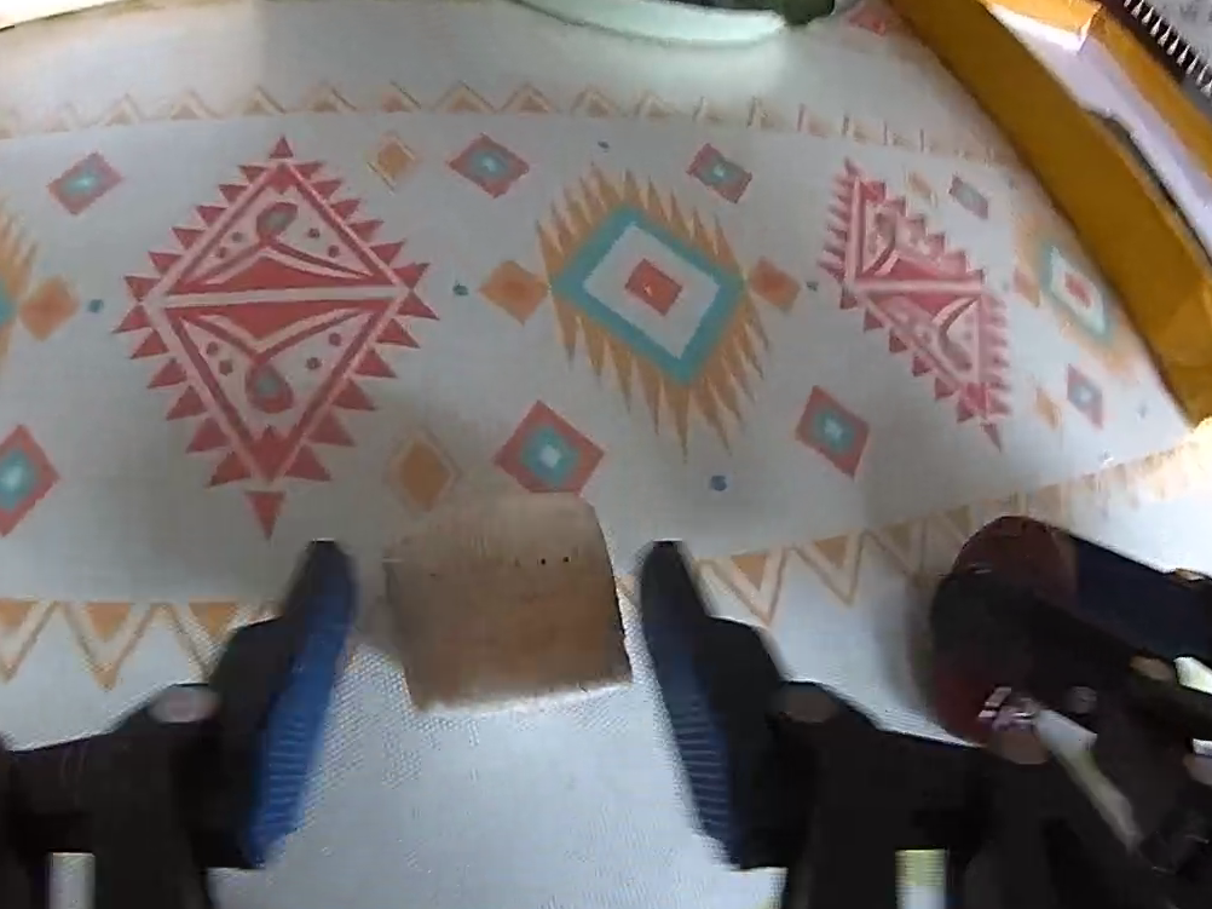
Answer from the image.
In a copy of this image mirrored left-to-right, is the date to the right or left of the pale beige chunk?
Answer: left
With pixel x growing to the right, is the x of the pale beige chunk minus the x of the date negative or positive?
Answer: negative
